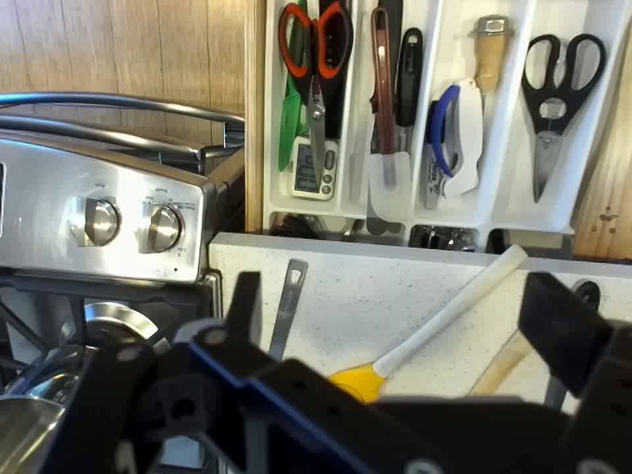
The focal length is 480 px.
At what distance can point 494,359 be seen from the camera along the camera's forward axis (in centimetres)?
54.5

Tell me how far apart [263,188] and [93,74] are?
1.08m

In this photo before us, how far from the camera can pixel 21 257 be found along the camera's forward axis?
535mm

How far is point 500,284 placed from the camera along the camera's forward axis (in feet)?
1.67

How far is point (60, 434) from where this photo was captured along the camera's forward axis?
0.273ft

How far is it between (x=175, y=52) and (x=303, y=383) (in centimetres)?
143.7

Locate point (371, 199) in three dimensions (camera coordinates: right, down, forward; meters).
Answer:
(0.070, -0.048, 0.612)

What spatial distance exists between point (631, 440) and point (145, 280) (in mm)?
511

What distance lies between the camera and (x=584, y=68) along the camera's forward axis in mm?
546

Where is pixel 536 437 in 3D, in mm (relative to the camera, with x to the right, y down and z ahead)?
(39, 36, 88)

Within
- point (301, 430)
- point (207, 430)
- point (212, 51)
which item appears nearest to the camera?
point (301, 430)

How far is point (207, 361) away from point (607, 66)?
1.913 feet

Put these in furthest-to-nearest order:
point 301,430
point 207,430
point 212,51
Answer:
1. point 212,51
2. point 207,430
3. point 301,430

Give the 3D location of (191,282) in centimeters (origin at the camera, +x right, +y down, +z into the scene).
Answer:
(-13.6, 4.9, 52.4)

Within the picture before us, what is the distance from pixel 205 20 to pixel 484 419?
142.2 centimetres

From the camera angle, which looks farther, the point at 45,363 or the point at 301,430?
the point at 45,363

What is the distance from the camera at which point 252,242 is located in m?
0.54

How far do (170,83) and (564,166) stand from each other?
113.6cm

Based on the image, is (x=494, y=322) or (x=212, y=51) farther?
(x=212, y=51)

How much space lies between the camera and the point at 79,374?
1.718 feet

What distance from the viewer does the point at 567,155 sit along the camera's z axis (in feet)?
1.92

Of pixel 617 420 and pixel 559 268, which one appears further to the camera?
pixel 559 268

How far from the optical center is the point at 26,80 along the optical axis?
143.8 cm
